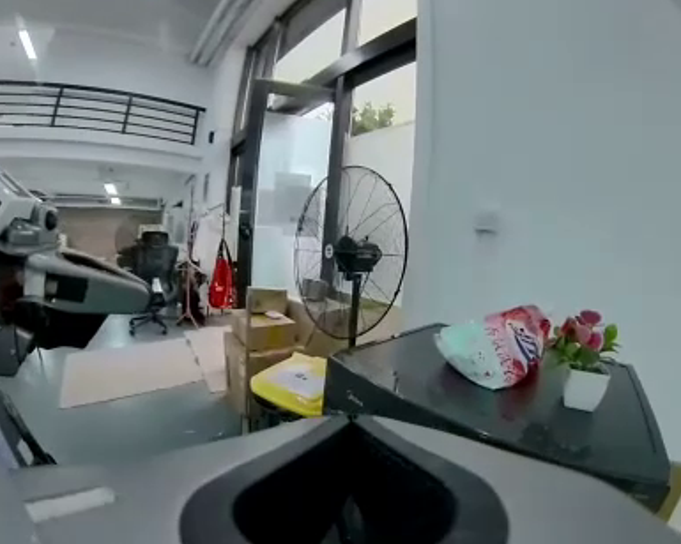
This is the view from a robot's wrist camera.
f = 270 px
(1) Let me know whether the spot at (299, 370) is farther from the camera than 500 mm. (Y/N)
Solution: Y.
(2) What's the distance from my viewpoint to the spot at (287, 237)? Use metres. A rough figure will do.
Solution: 2.17 m.
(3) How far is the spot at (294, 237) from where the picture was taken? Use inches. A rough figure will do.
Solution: 86 in.
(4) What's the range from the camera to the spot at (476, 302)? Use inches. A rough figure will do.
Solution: 39 in.
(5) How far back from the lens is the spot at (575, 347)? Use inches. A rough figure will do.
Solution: 12 in.
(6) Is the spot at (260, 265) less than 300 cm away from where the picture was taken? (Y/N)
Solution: Y.
